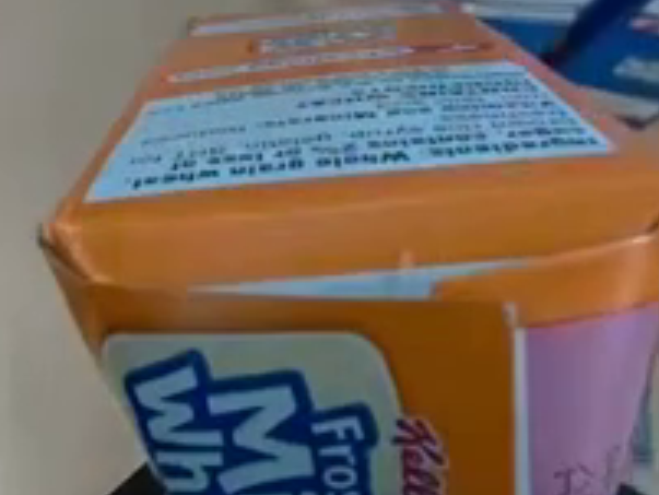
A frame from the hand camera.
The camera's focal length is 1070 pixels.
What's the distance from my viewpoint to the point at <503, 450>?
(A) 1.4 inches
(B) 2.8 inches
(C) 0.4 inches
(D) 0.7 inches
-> B
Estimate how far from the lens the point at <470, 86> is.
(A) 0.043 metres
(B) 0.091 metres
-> B
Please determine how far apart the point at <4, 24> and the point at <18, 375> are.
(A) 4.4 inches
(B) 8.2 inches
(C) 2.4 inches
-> A
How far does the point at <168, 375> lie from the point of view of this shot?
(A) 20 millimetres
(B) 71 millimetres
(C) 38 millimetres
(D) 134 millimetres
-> B
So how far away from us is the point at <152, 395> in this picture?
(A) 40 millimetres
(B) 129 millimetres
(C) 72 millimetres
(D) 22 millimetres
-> C
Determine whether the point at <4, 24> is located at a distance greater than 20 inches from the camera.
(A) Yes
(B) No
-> B
